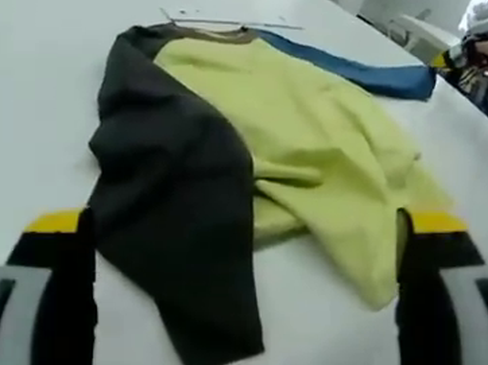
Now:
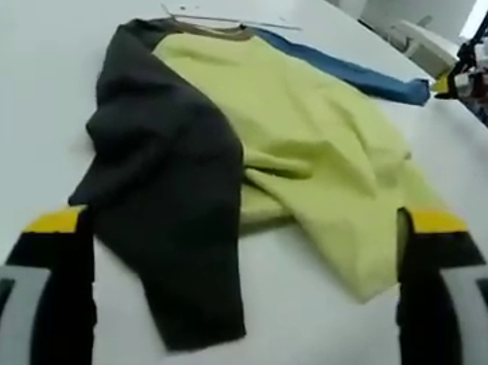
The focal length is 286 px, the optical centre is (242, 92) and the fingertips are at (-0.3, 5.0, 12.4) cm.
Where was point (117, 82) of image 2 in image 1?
[120, 95]
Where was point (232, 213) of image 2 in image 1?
[245, 229]
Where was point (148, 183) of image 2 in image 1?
[158, 201]
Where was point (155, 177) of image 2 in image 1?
[164, 194]
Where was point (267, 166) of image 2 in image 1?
[277, 176]
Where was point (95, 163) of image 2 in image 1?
[100, 182]
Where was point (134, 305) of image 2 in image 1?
[149, 326]
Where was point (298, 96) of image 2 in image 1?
[304, 100]
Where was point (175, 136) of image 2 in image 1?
[183, 151]
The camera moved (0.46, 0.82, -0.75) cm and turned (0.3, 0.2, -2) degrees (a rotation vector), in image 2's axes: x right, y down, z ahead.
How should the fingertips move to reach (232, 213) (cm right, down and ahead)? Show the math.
Same point in image 1: (245, 229)
Lens distortion: too large to triangulate
Estimated depth ≈ 16.2 cm
Right of the camera ≈ -0.6 cm
Down from the camera ≈ 7.3 cm
Offset = (right, down, depth) - fingertips = (-0.6, 7.3, 16.2) - (-0.3, 5.0, 12.4) = (-0.3, 2.3, 3.8) cm
Between the fingers? no
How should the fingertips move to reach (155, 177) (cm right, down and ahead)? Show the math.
Same point in image 1: (164, 194)
Lens distortion: too large to triangulate
Estimated depth ≈ 16.8 cm
Right of the camera ≈ -5.4 cm
Down from the camera ≈ 5.3 cm
Offset = (right, down, depth) - fingertips = (-5.4, 5.3, 16.8) - (-0.3, 5.0, 12.4) = (-5.1, 0.3, 4.4) cm
Between the fingers? no
